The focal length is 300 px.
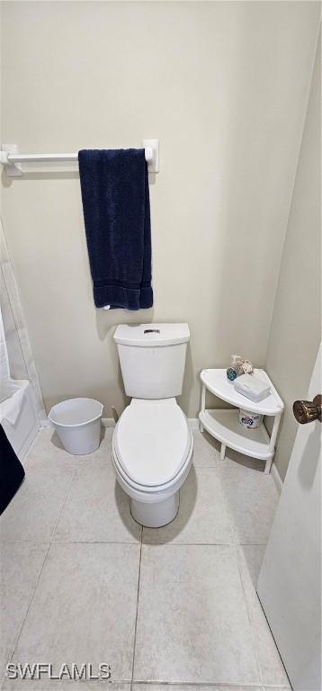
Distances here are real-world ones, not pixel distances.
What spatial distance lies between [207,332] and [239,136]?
2.89 feet

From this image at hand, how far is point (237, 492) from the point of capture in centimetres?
146

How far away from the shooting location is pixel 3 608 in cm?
106

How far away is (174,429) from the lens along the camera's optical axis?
4.14 ft

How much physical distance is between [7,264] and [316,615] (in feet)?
5.55

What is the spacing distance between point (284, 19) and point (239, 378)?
139 cm

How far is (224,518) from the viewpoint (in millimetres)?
1338

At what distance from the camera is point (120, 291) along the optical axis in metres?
1.44

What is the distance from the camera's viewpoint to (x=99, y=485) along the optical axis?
1.52 meters

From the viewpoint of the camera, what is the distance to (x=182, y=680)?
90 cm

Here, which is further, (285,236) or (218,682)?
(285,236)

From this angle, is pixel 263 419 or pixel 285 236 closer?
pixel 285 236

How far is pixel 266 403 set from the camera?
1.36 meters

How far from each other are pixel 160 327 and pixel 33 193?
2.74 ft

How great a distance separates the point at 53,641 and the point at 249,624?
0.66m

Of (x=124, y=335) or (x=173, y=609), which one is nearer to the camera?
(x=173, y=609)

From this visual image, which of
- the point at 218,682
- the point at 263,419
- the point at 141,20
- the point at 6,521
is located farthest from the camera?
the point at 263,419

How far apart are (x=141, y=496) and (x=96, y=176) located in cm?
125

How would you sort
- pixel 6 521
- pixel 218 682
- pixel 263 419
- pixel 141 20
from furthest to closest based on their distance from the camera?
pixel 263 419
pixel 6 521
pixel 141 20
pixel 218 682

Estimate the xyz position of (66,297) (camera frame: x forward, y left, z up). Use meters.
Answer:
(1.53, 0.49, 0.25)

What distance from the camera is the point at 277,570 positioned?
0.87 meters

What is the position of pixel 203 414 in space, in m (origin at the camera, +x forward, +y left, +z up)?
(1.70, -0.24, -0.39)

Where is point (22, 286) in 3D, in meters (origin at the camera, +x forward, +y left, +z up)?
(1.52, 0.71, 0.30)
